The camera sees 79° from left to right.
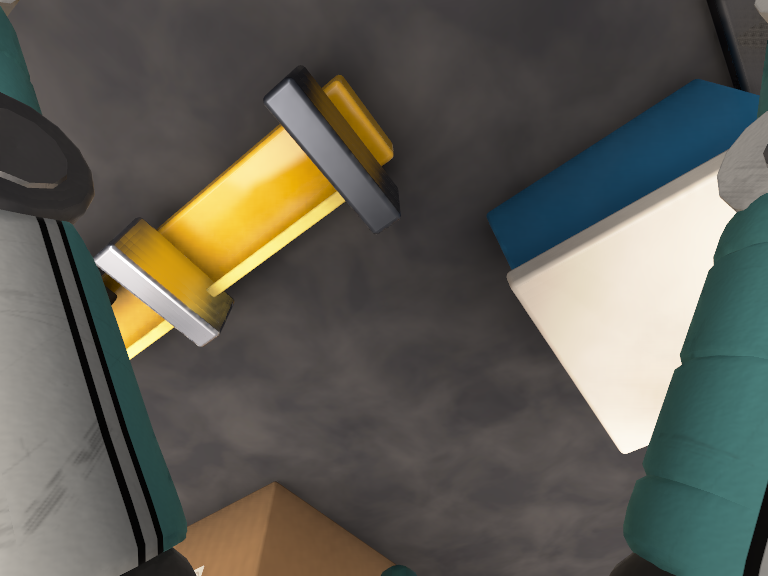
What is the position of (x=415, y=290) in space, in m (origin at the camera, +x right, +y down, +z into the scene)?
(0.015, 0.001, 0.224)

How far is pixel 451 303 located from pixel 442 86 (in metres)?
0.10

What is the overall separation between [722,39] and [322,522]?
334 mm

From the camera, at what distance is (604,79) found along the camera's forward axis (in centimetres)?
17.4

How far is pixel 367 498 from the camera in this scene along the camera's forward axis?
1.034ft

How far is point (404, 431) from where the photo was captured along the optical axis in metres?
0.28

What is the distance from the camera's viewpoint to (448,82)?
17.4 cm

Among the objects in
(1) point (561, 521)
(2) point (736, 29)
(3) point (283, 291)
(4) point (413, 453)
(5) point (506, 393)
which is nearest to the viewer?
(2) point (736, 29)

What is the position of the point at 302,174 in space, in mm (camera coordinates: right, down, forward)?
(-31, -43, 176)

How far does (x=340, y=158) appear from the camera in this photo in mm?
145

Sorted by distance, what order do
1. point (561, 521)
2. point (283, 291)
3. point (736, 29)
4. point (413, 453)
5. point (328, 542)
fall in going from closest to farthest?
point (736, 29), point (283, 291), point (413, 453), point (328, 542), point (561, 521)

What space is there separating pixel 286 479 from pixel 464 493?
12.0 cm

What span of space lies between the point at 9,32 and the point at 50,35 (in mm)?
137

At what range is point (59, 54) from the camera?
167mm

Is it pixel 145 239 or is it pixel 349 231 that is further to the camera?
pixel 349 231

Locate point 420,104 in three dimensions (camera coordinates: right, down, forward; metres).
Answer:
(0.014, -0.071, 0.178)

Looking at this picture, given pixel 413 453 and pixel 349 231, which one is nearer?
pixel 349 231

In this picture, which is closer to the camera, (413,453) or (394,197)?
(394,197)

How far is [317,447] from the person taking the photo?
0.29 meters

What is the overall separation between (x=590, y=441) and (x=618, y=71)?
0.21 metres

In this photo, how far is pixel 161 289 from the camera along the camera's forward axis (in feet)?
0.57

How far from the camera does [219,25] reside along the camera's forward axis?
0.16m

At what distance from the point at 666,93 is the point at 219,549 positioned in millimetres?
336
